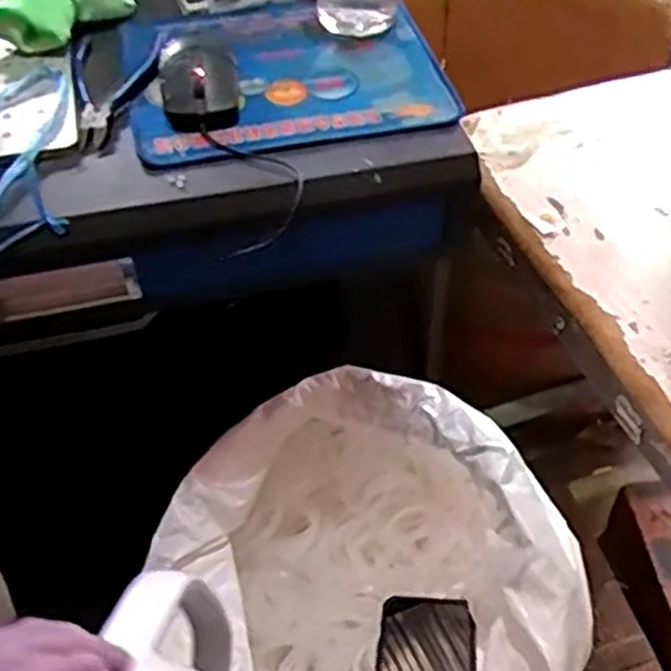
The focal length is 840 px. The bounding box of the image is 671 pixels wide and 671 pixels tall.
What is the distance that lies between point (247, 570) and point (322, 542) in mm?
85

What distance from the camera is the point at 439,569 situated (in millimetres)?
759

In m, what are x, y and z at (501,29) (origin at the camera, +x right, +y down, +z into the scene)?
(0.273, -0.502, 1.360)

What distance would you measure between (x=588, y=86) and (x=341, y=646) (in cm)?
58.0

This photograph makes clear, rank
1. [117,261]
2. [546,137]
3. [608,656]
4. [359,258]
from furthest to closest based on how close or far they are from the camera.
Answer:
[608,656], [546,137], [359,258], [117,261]

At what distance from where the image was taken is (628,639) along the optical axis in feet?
3.31

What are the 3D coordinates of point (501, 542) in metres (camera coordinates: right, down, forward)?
(0.144, 0.179, 0.712)

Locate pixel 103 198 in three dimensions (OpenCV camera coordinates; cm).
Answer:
(-16.3, -9.7, 60.5)

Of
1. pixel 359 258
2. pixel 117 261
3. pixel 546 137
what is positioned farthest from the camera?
pixel 546 137

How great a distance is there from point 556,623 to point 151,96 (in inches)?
20.84

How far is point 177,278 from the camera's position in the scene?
0.66 meters

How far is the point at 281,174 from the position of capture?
61.8cm

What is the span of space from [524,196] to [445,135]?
0.11 metres

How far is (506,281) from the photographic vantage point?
1085 mm

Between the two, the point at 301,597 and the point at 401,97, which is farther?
the point at 301,597

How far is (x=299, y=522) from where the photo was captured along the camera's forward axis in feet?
2.72

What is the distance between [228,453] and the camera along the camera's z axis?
2.557 ft

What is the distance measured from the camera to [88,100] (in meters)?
0.65

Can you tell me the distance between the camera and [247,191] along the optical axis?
61.5 cm

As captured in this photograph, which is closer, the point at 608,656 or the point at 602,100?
the point at 602,100

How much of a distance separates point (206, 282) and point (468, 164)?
0.753 ft

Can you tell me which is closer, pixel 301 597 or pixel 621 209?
pixel 621 209

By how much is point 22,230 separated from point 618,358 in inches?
16.64
